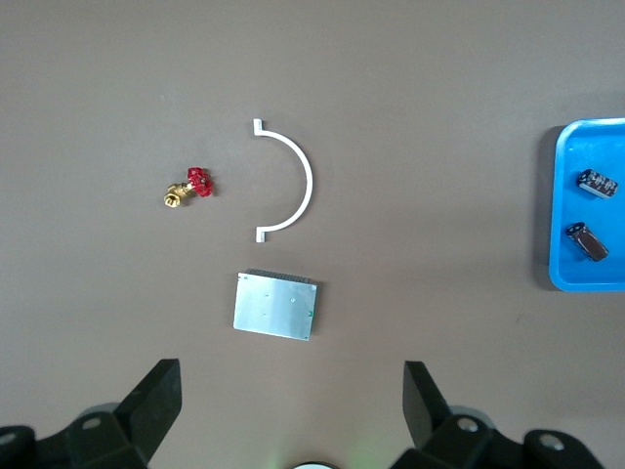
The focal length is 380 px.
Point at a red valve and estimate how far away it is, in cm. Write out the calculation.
Pixel: (198, 178)
Endpoints: (193, 167), (207, 195)
Size in the image = √((207 − 193)² + (195 − 167)²) = 31 px
Real size ≈ 4.9 cm
Depth = focal length × real size ÷ size in the image = 380 × 4.9 ÷ 31 = 60.1 cm
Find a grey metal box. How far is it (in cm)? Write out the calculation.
Pixel: (274, 305)
Endpoints: (236, 297), (313, 310)
Size in the image = √((313 − 236)² + (310 − 297)²) = 78 px
Real size ≈ 12.9 cm
Depth = focal length × real size ÷ size in the image = 380 × 12.9 ÷ 78 = 62.8 cm
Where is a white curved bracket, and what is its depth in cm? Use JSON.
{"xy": [259, 132], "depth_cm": 60.1}
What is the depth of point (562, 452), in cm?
9.1
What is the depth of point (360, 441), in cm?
69.2
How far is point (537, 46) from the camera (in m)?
0.567
